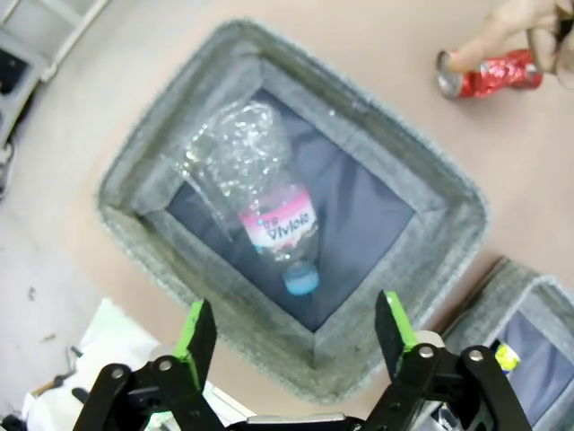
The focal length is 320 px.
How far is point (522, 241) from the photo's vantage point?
302 millimetres

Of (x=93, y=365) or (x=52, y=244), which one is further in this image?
(x=52, y=244)

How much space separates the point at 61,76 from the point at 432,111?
69.69 inches

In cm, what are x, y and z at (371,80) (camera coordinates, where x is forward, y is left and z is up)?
(31.7, -9.2, 15.2)

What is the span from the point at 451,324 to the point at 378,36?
321 millimetres

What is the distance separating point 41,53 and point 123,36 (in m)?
0.532

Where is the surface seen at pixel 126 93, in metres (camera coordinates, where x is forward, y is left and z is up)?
(1.264, 0.704, 0.578)

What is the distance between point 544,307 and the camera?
281 millimetres

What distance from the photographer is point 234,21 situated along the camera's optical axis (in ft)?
0.790

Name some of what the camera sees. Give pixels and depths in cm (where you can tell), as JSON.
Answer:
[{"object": "clear plastic cup", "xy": [225, 145]}, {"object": "crushed red can", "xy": [489, 74], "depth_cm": 26.5}]

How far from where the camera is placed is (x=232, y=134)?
25.0cm

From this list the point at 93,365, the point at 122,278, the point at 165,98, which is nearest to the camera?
the point at 165,98

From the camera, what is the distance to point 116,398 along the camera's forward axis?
0.080 metres

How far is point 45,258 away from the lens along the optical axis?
1311 mm

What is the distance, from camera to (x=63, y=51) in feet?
4.085

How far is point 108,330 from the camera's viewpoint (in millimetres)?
486

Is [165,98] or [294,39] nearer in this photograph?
[165,98]

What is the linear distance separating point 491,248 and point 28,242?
1.864 meters
